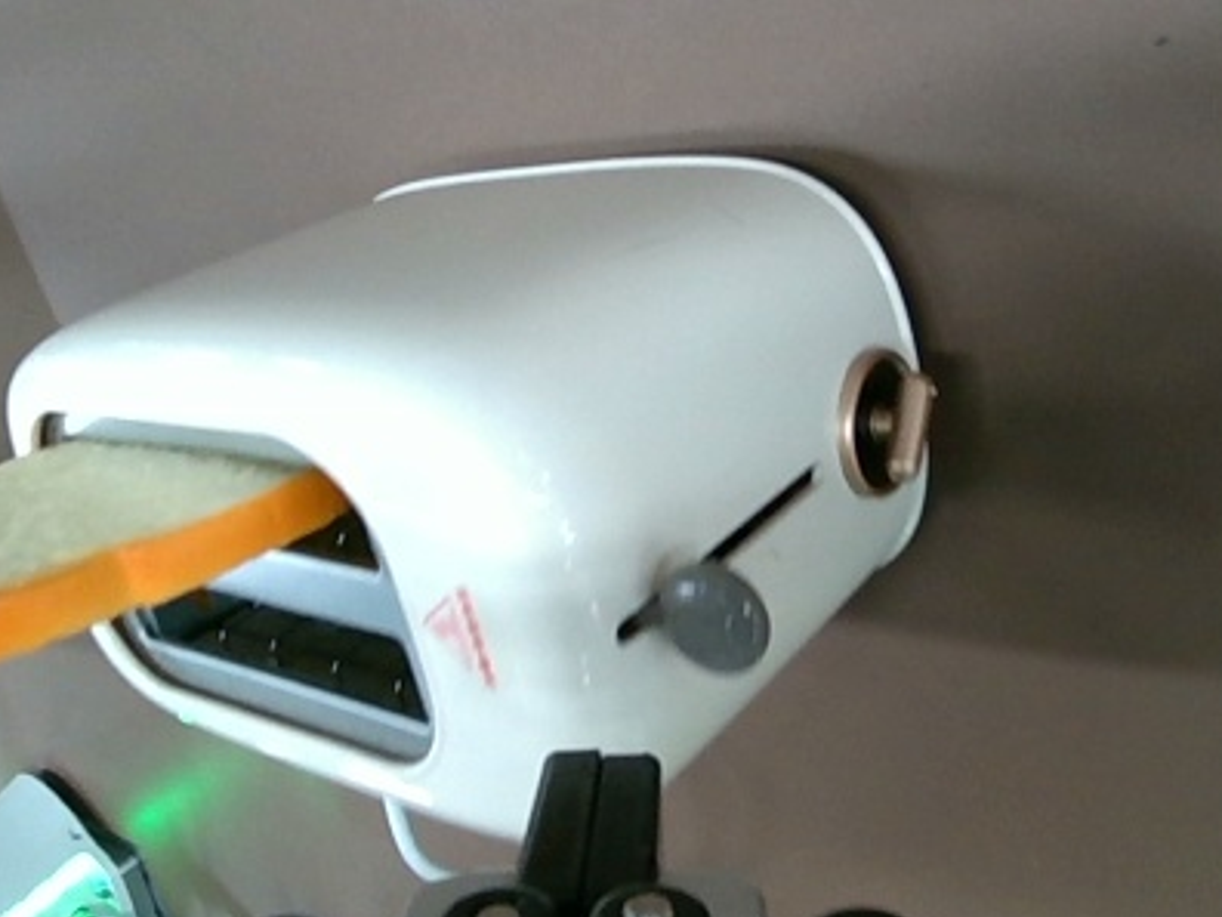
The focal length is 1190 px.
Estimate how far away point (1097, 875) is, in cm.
38.5
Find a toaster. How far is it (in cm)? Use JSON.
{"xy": [609, 399], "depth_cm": 24.3}
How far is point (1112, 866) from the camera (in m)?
0.379
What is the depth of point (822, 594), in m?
0.304
